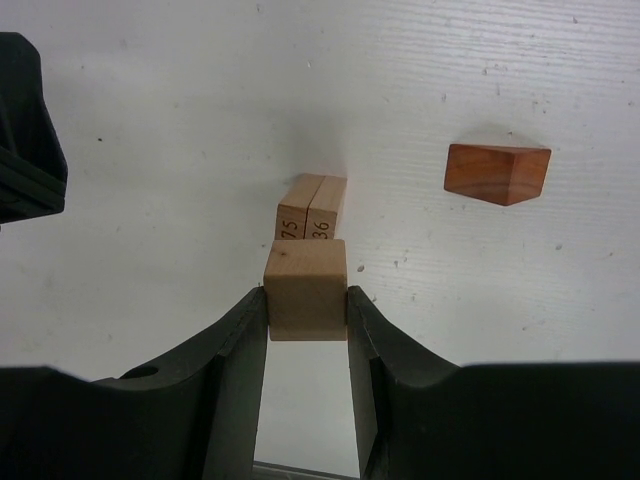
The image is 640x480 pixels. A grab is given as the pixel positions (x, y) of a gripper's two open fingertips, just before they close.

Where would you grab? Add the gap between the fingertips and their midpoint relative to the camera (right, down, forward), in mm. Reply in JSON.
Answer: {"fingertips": [[490, 213], [506, 126]], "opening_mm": 52, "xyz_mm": [106, -43, 236]}

